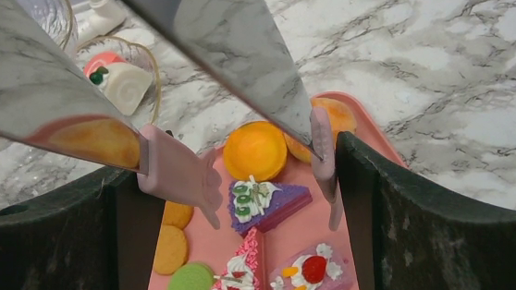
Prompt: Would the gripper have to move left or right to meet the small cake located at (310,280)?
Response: right

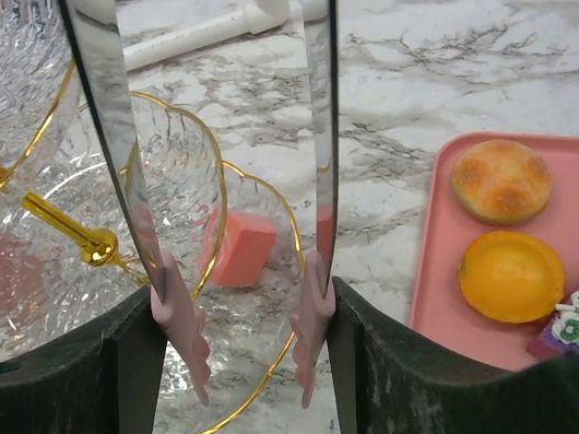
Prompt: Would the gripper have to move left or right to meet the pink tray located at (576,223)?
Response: right

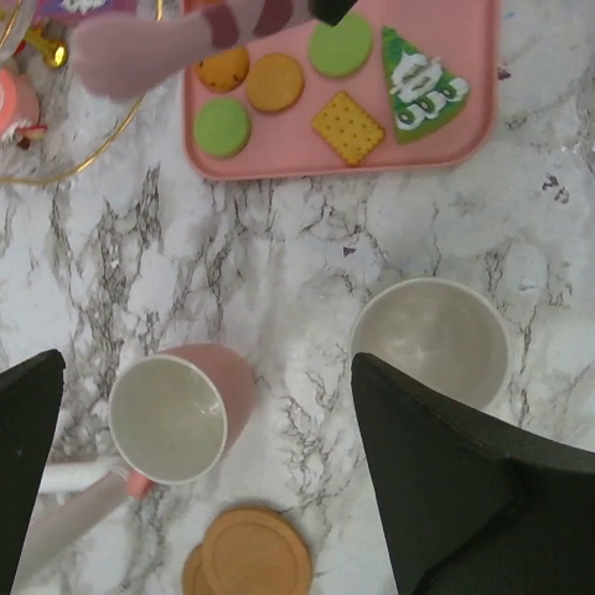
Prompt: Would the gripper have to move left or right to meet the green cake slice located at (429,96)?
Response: right

